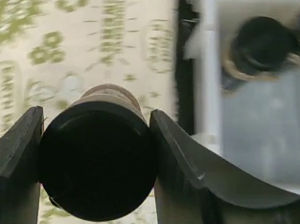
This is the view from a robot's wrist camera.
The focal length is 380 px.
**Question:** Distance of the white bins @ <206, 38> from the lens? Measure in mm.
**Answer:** Close to 297 millimeters.

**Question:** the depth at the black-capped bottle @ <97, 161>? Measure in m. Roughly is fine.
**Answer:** Around 0.13 meters.

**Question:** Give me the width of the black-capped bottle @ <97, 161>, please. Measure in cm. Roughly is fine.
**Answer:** I'd put it at 4 centimeters.

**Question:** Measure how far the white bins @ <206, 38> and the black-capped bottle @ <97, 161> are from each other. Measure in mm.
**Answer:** Looks like 198 millimeters.

